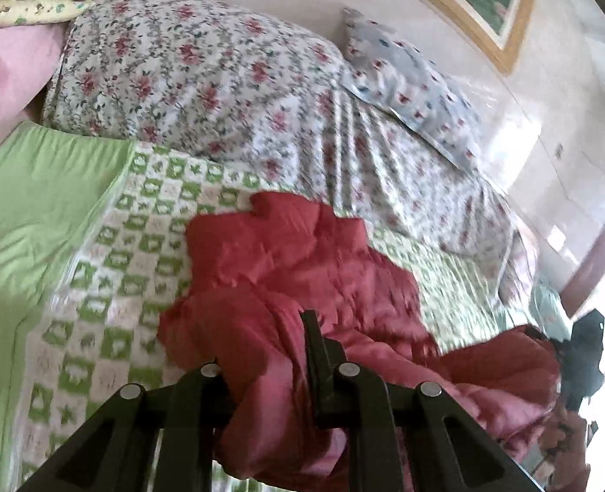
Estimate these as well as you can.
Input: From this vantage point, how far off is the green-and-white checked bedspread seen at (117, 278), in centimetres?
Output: 30.7 centimetres, roughly.
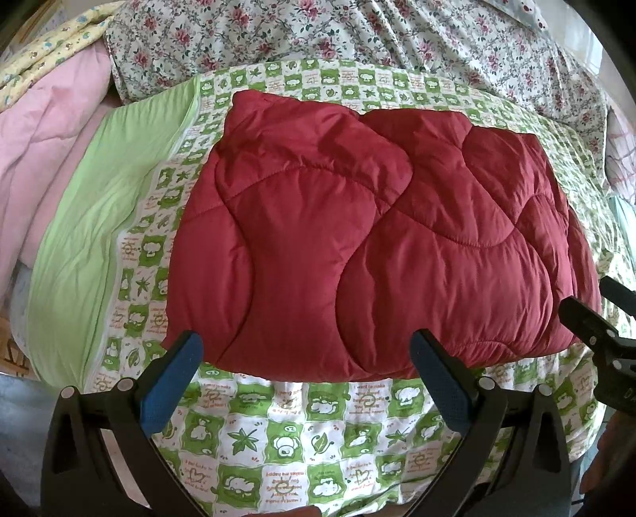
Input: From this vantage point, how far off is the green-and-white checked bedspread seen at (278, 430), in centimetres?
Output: 18.5 centimetres, roughly.
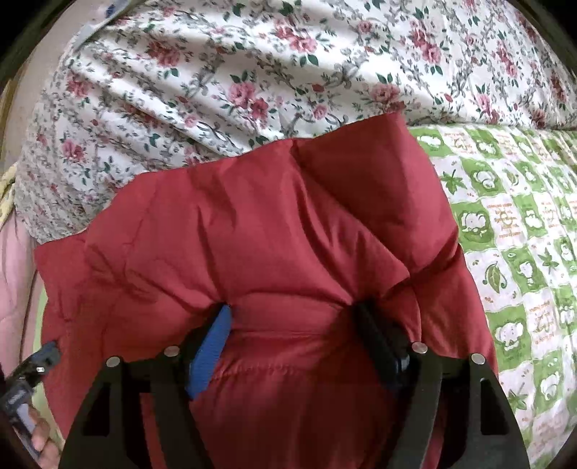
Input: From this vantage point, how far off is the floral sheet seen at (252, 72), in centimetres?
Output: 16.7 centimetres, roughly.
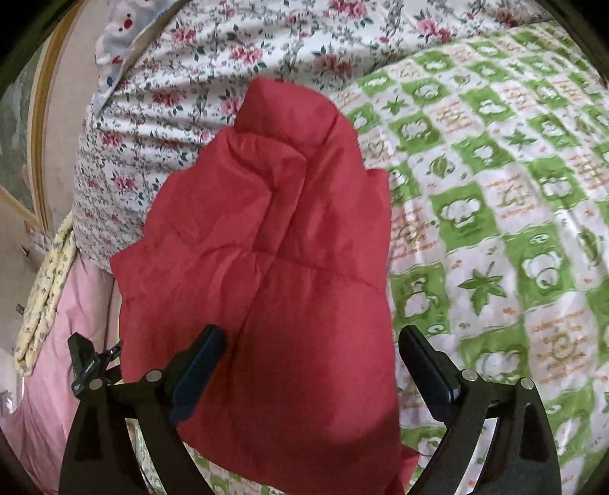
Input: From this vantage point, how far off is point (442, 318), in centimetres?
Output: 11.3 centimetres, roughly.
